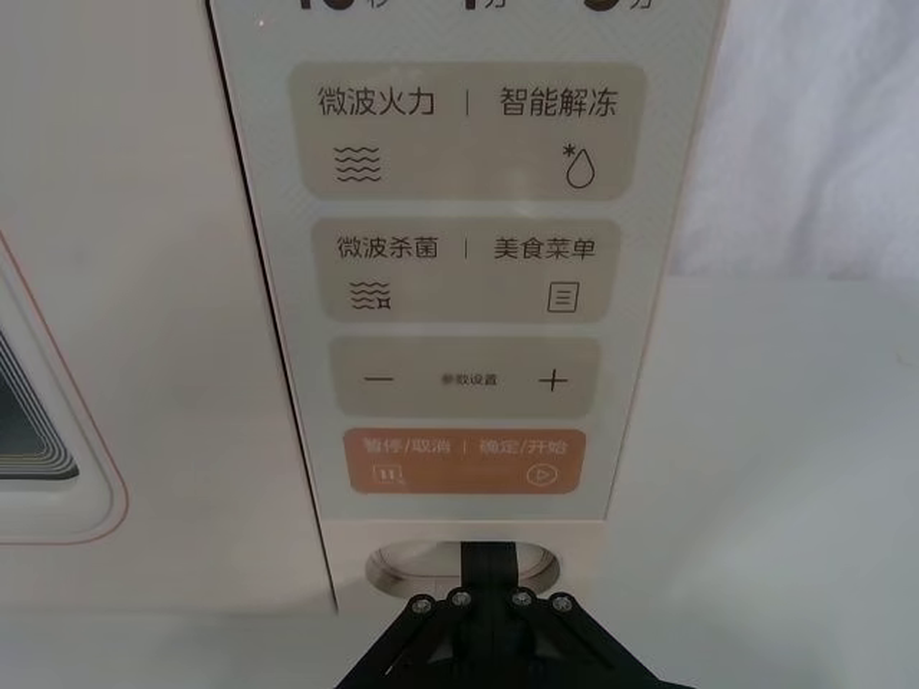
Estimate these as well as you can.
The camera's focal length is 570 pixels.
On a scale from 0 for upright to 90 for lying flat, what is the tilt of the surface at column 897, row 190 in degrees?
4°
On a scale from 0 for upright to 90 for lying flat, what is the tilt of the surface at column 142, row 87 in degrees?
0°
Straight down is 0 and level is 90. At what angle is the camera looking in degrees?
54°
